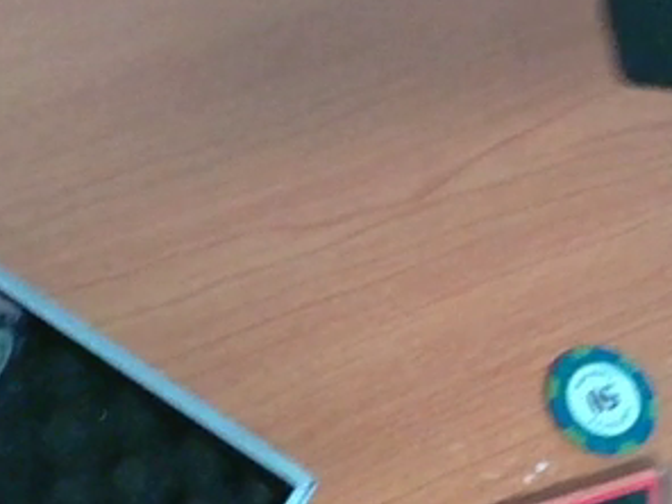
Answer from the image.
What's the depth of point (85, 318) in this frame? No need to be exact. Reply in plain English.
The distance between the lens and point (85, 318) is 293 millimeters.
Would you say point (446, 425) is behind point (641, 219), depth-wise, from the camera's view? Answer yes or no.
no
distance camera point (87, 130)
No need to be exact. Reply in plain English.
Relative to the camera, point (87, 130) sits at a depth of 329 millimeters.
Can you tell me which is farther away, point (446, 126) or point (432, 475)? Reply in plain English.
Depth comparison of point (446, 126) and point (432, 475): the farther is point (446, 126).
Give me the range from the camera to point (334, 126). No need to be exact. Reply in plain English.
The camera is separated from point (334, 126) by 348 millimeters.
What is the Euclidean distance between point (85, 318) and point (641, 219)? No need to be exact. Reply in plain English.
Between point (85, 318) and point (641, 219), the distance is 214 millimeters.
